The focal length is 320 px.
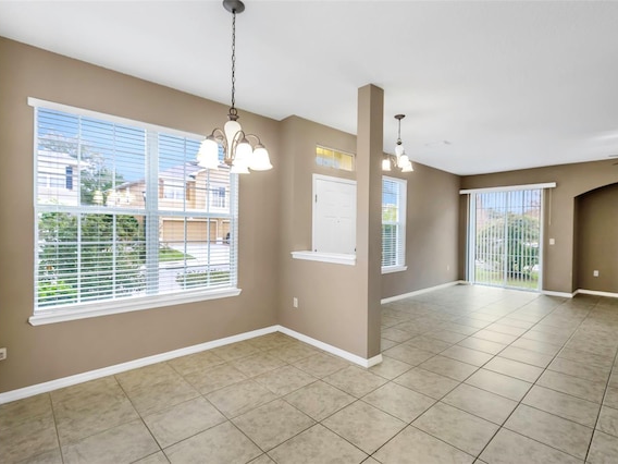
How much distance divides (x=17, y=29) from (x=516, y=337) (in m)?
5.62

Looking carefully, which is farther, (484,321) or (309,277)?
(484,321)

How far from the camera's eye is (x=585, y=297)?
608cm

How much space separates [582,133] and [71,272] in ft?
20.2

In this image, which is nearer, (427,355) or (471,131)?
(427,355)

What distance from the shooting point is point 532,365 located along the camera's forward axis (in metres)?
3.10

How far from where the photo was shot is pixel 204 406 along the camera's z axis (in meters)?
2.47

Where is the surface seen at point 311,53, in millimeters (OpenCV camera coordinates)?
(26, -1430, 2597)

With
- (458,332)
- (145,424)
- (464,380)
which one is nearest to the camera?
(145,424)

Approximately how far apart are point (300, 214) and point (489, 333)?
2851 millimetres

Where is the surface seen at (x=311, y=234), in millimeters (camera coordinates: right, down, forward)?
(43, 35, 4209)

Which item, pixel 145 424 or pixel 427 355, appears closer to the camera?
pixel 145 424

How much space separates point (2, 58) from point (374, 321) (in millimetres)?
3719

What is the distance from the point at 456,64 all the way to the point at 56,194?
11.5ft

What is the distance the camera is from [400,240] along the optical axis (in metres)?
6.06

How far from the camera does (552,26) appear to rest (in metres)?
2.12

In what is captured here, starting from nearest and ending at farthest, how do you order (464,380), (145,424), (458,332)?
(145,424) → (464,380) → (458,332)

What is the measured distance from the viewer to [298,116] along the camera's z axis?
400 centimetres

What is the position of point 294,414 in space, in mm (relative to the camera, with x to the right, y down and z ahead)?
(-102, 1321, 2347)

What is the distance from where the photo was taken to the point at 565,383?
2.72m

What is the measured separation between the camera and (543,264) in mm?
6462

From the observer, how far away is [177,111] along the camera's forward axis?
3.36 metres

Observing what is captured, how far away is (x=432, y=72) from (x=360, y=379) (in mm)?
2809
